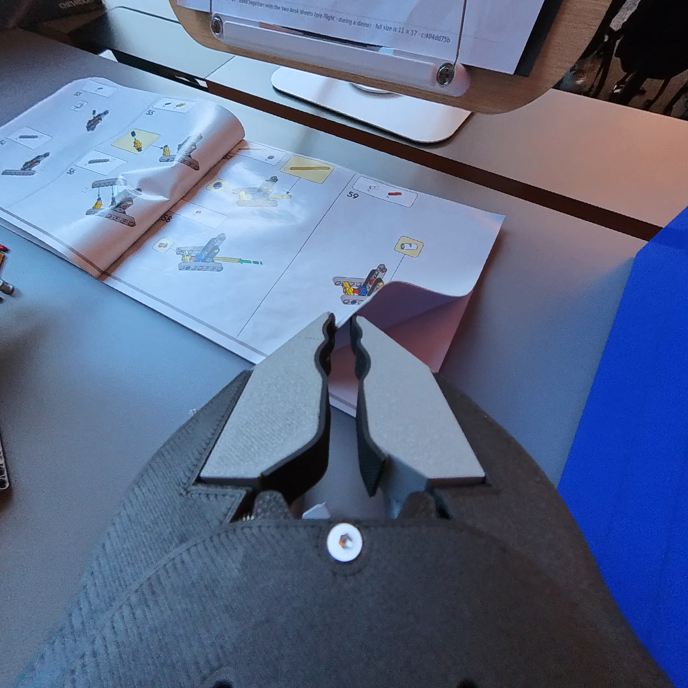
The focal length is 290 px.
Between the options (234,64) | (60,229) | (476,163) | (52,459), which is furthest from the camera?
(234,64)

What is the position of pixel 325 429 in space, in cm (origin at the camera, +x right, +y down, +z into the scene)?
(-0.5, 2.3, 7.7)

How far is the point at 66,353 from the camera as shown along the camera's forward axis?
0.673 feet

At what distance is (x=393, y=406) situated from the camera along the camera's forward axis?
83mm

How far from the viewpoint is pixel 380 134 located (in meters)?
0.292

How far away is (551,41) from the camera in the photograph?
0.181 metres

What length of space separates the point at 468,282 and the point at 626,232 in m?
0.143

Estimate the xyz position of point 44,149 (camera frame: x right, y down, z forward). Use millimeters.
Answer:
(-300, -195, 289)

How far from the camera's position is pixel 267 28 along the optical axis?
22.7 centimetres

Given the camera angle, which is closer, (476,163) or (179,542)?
(179,542)

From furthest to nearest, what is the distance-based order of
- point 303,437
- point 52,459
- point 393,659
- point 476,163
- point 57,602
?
point 476,163 > point 52,459 > point 57,602 > point 303,437 > point 393,659

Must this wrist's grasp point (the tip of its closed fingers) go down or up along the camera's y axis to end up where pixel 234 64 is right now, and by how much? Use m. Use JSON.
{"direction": "up", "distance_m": 0.332}

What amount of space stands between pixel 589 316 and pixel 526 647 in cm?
22.7

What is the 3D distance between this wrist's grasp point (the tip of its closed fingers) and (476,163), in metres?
0.230

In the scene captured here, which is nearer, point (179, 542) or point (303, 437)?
point (179, 542)

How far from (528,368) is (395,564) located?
181 millimetres

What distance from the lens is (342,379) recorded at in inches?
7.31

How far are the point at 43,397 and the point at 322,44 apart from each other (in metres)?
0.317

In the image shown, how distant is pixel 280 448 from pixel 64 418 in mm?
203

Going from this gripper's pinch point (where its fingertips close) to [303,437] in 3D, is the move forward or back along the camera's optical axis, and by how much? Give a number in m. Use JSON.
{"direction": "back", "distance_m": 0.080}

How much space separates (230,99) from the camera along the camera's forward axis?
0.345 m

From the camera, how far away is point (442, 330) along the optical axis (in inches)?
7.82

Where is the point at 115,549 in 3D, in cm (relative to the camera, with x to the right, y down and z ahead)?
(-4.1, 3.7, 5.2)

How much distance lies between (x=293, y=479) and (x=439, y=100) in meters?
0.280

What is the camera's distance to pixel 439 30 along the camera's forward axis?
0.194 metres

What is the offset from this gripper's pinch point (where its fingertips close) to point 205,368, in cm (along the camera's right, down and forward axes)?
(-9.4, 3.1, 4.4)

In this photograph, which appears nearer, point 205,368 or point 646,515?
point 646,515
